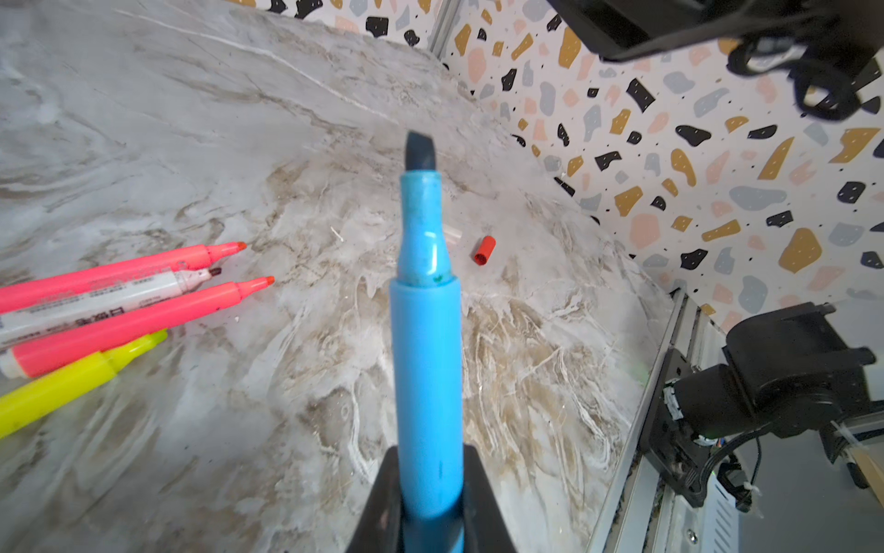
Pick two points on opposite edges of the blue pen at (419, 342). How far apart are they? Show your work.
Actual size ≈ 1.4 cm
Opposite edges: (392, 343), (461, 341)
Size in the image = √((461 - 392)² + (343 - 341)²) = 69 px
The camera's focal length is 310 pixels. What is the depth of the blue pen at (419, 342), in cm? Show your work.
Distance from the camera = focal length × actual size / size in the image = 310 × 1.4 / 69 = 6.3 cm
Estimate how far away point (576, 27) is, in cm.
14.0
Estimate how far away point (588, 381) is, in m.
0.330
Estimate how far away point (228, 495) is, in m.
0.158
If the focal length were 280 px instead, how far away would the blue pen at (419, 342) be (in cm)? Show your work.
Distance from the camera = focal length × actual size / size in the image = 280 × 1.4 / 69 = 5.7 cm
